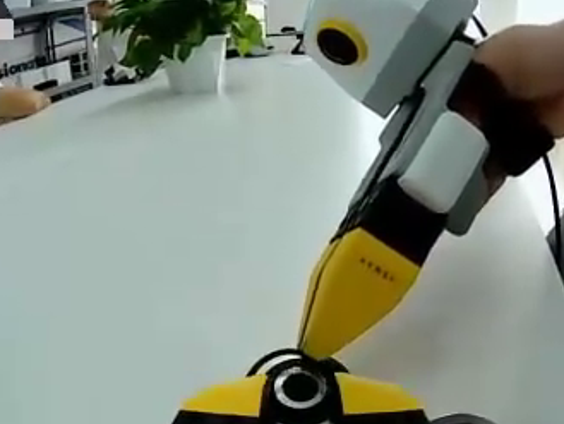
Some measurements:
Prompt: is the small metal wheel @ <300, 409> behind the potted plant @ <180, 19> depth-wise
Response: Nope.

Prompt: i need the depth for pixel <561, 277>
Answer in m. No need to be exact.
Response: About 0.20 m.

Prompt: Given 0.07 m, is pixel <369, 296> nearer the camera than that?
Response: Nope.

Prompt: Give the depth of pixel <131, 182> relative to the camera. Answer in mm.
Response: About 341 mm.

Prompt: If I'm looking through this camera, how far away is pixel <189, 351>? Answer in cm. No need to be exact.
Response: About 16 cm.

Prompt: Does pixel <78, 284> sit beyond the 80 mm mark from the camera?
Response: Yep.

